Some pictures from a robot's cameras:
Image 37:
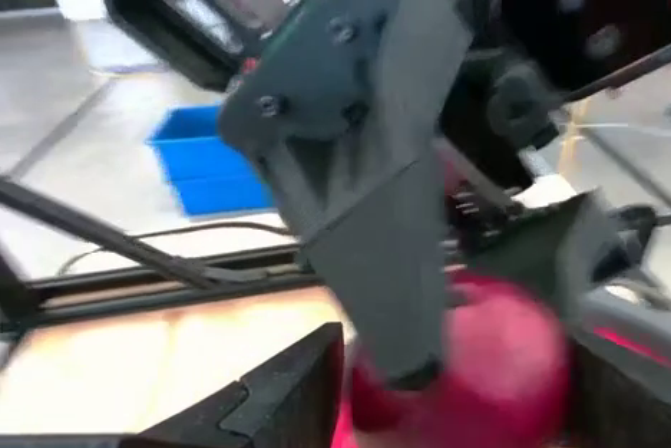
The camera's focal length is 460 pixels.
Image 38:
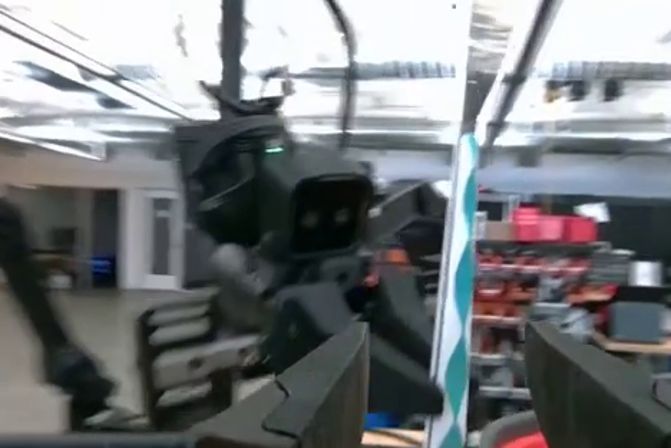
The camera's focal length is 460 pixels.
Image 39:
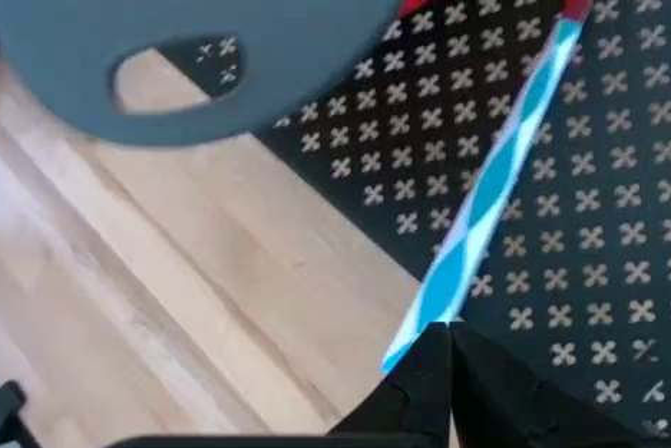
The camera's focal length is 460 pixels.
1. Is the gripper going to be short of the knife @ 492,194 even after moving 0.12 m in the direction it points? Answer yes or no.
No
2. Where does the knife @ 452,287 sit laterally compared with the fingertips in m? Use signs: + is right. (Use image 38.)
+0.009
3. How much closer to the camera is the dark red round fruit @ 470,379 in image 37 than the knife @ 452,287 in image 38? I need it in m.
0.094
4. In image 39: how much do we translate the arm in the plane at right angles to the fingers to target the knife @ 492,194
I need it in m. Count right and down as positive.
(+0.019, -0.024)
